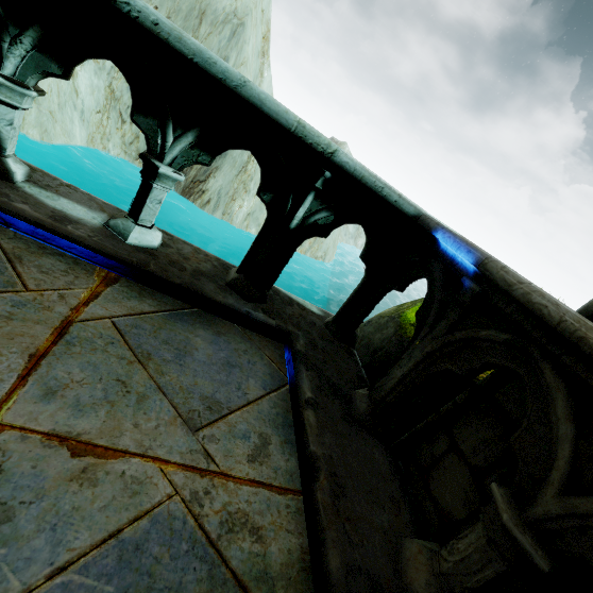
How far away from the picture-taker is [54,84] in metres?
16.3

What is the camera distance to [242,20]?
19800 millimetres

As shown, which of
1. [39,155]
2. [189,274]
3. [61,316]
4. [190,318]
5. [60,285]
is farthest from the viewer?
[39,155]

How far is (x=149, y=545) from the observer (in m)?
1.18

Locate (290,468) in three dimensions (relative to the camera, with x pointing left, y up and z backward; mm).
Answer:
(28, -898, -1764)

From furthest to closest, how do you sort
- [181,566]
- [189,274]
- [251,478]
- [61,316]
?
[189,274] > [61,316] > [251,478] > [181,566]

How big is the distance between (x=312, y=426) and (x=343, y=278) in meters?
34.6

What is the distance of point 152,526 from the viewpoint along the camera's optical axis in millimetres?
1227

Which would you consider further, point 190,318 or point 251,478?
point 190,318

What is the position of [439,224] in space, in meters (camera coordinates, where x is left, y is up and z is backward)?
(-0.97, 0.48, -2.27)

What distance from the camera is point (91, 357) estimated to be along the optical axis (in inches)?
65.2

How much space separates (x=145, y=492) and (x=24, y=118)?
2024cm

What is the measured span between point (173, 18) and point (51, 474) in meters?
24.6

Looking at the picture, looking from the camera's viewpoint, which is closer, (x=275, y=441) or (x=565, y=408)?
(x=565, y=408)

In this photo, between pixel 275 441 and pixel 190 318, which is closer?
pixel 275 441

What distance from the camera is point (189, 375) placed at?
1.90 meters

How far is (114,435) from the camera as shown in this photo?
1.42 meters

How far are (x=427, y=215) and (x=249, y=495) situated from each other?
82.9 inches

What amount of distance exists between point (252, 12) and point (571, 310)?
25.5 meters

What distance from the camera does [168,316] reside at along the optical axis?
2209 mm

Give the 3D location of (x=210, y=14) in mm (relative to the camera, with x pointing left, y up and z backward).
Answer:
(4714, 15658, -19407)

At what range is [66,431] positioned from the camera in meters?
1.33

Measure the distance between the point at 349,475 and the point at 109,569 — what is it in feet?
3.63
